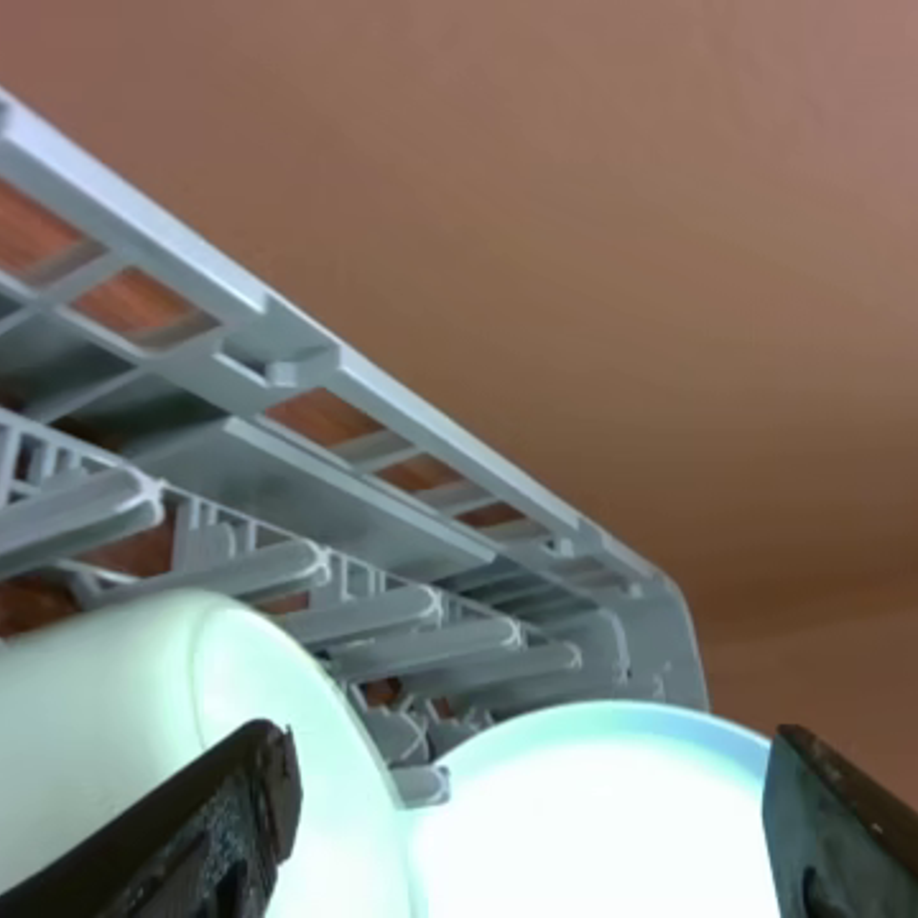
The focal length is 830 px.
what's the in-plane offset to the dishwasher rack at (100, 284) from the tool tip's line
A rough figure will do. left: 97 millimeters / up: 29 millimeters
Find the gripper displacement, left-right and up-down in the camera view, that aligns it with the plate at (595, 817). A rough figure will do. right: 23 millimeters / down: 147 millimeters
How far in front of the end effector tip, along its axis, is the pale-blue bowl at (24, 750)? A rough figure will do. ~37 millimeters
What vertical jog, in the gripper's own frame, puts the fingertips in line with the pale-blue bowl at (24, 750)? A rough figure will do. down: 35 millimeters
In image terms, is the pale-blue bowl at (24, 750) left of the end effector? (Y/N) Y
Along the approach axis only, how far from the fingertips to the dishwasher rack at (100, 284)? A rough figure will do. ~114 millimeters
